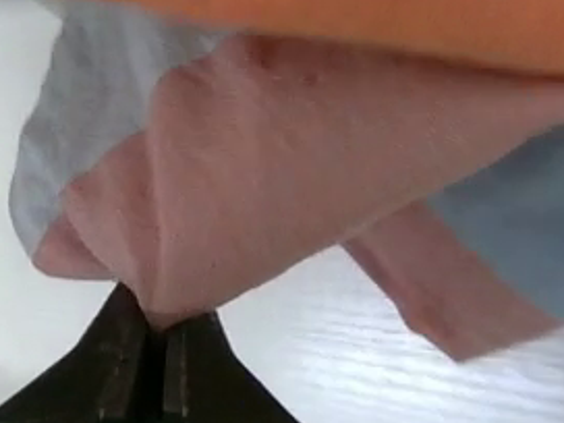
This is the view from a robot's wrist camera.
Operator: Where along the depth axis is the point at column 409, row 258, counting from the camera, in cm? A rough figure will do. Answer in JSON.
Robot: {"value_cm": 20}
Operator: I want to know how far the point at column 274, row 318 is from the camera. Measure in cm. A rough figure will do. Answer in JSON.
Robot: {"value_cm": 24}
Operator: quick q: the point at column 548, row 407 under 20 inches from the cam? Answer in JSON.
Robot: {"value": true}
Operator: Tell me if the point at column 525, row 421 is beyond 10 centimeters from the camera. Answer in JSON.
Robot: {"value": true}
